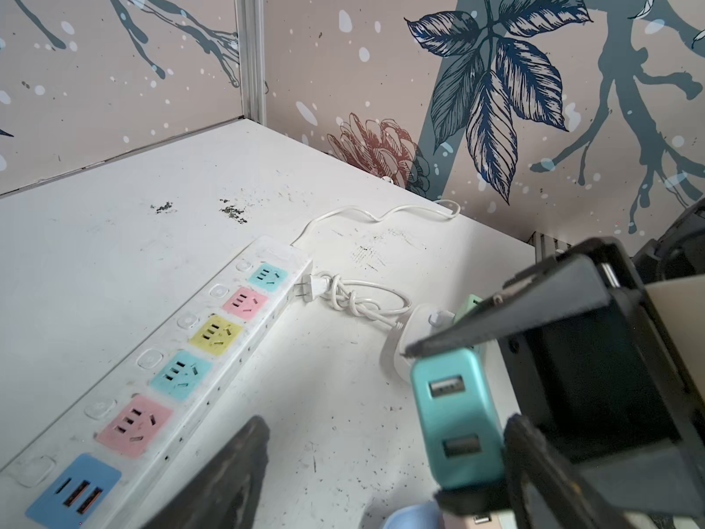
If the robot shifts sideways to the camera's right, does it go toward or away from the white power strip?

away from

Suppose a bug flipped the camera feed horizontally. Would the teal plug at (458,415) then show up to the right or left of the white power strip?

left

